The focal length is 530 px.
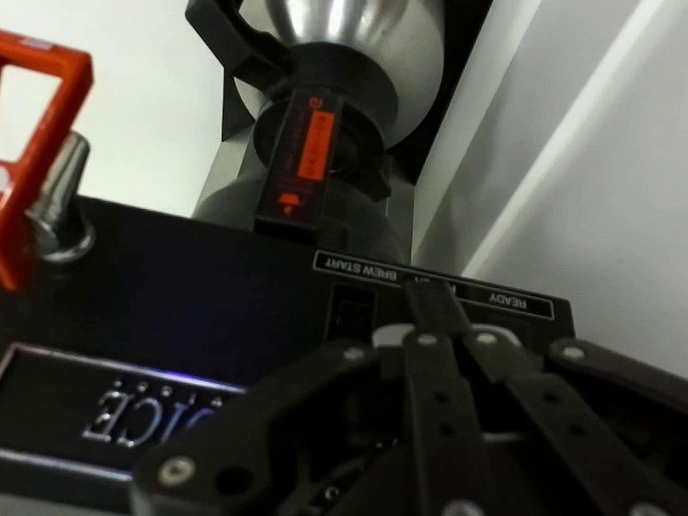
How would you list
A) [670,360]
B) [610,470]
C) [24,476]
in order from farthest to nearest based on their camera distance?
[670,360], [24,476], [610,470]

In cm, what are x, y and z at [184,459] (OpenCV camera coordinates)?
(-2.7, 3.4, 8.7)

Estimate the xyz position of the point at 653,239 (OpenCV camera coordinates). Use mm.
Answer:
(161, -10, 278)

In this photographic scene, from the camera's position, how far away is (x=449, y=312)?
0.145 meters

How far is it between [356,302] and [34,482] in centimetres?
10.6

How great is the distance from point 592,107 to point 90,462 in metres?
0.357

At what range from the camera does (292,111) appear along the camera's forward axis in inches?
8.90

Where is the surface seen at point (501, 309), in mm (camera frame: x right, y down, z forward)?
(58, 19, 195)

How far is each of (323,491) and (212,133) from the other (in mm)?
549

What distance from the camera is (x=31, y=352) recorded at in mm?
148

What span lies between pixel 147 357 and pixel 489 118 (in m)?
0.459

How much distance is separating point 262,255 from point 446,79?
14.01 inches

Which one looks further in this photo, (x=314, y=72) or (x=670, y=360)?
(x=314, y=72)

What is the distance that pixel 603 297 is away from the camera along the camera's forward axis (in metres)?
0.312

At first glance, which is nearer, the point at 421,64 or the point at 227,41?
the point at 227,41

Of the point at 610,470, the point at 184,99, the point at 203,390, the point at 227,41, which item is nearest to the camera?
the point at 610,470

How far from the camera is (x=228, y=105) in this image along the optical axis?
20.89 inches

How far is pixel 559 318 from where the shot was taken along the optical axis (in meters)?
0.198

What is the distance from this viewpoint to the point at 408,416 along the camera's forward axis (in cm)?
9.4

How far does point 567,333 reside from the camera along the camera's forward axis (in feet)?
0.639

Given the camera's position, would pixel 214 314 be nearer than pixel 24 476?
No

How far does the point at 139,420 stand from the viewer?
14.3 cm

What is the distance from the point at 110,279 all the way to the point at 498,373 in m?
0.123
